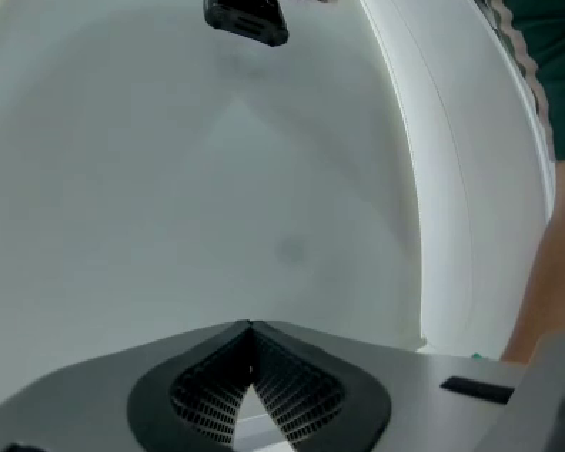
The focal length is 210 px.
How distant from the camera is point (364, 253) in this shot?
0.372m

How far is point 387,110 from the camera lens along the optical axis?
0.360 metres

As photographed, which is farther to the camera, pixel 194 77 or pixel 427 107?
pixel 427 107

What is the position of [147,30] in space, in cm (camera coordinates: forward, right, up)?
(19.3, -17.3, 27.0)

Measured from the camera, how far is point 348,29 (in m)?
0.328

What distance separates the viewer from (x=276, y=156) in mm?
289

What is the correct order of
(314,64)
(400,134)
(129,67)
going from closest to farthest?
(129,67) → (314,64) → (400,134)

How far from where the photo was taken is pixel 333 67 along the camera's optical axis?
1.010ft

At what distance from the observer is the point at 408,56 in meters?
0.324

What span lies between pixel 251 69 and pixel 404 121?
1.006ft

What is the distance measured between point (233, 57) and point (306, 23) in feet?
0.531

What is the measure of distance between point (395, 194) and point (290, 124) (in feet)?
0.778

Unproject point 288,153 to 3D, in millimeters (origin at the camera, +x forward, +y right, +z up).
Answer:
(296, 11, 103)

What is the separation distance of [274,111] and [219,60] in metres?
0.106

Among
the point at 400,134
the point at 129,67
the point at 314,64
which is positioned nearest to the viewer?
the point at 129,67

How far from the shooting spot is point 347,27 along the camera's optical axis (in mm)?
327

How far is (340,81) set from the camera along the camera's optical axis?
0.315 m

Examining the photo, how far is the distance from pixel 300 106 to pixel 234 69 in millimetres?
108

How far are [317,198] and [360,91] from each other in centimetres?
20.8

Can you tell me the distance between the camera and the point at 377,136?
0.355m

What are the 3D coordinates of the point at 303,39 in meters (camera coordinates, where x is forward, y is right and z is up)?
(0.284, 0.044, 0.300)

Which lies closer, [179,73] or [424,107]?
[179,73]

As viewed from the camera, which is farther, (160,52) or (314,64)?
(314,64)
